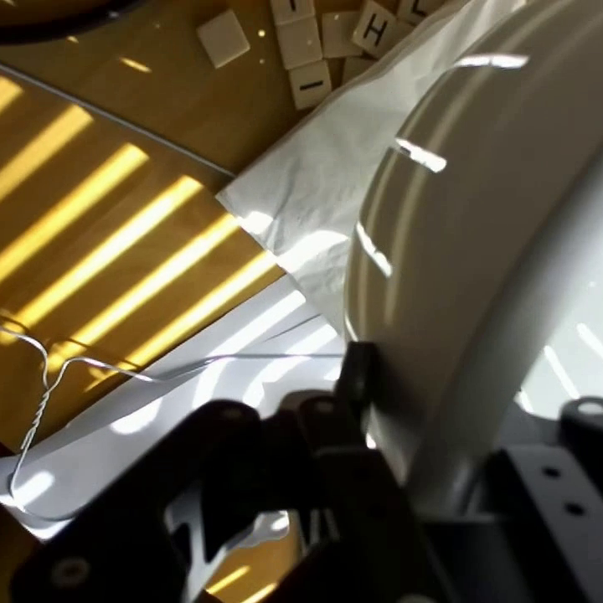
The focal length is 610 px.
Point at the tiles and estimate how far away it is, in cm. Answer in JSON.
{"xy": [310, 86], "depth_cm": 28.6}
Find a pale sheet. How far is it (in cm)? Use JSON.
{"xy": [107, 452], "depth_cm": 36.2}
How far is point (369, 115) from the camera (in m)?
0.292
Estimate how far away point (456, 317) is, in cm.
10.5
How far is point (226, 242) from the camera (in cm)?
31.7
